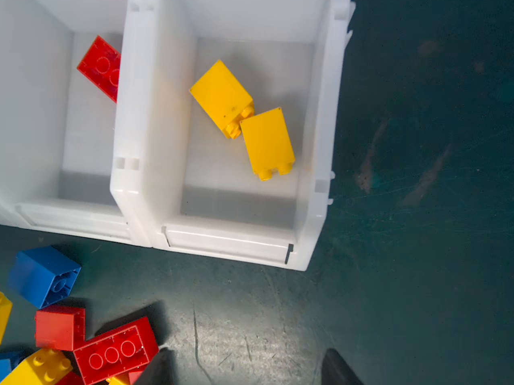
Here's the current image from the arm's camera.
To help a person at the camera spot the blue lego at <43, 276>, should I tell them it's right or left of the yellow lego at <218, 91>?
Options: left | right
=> left
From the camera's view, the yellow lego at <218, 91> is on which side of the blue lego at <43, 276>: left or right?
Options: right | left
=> right
